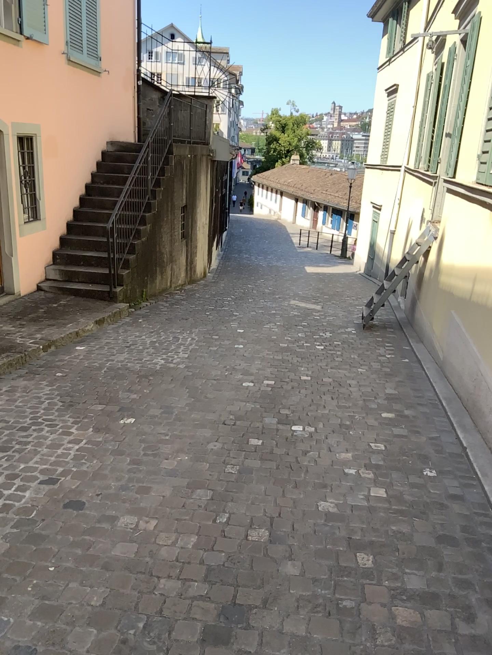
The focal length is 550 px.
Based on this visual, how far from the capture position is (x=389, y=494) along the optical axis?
2.85 meters

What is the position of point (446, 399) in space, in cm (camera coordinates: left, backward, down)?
(-159, -437, 59)

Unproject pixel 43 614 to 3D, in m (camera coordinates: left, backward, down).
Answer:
(0.72, -1.92, 1.02)

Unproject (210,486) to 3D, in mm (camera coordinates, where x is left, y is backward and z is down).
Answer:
(193, -2861, 842)

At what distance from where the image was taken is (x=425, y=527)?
2545 millimetres

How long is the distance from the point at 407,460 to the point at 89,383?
101 inches

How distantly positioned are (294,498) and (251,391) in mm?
1708

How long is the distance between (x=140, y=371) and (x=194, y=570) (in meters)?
2.83

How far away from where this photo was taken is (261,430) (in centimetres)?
364

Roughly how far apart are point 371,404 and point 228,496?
182 cm

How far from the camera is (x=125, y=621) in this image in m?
1.89

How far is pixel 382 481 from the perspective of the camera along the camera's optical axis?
2990 millimetres

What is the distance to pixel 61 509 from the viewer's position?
2594 mm

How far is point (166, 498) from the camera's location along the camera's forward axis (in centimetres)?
272

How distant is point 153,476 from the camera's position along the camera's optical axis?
295cm

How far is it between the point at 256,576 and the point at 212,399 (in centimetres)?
212

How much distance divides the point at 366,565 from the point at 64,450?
187cm

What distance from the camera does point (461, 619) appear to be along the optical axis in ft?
6.42
